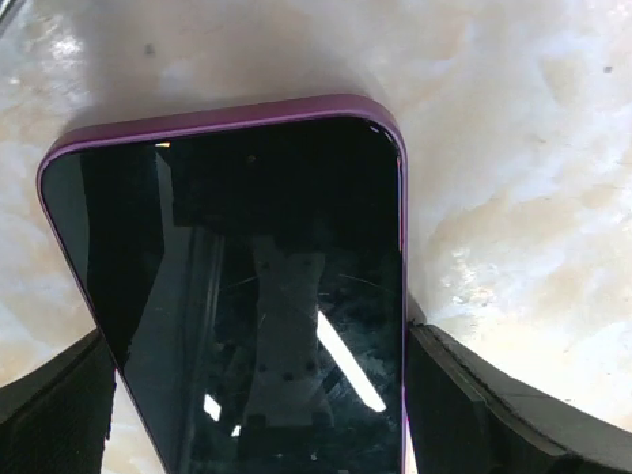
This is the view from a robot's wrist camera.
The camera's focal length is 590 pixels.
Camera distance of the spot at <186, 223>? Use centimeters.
11.7
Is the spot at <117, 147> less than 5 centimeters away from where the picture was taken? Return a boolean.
false
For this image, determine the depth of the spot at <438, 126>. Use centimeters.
11.9
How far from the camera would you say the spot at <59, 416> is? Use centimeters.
9.5
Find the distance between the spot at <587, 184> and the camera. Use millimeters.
129
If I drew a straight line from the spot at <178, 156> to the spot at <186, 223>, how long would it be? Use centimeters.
1.4
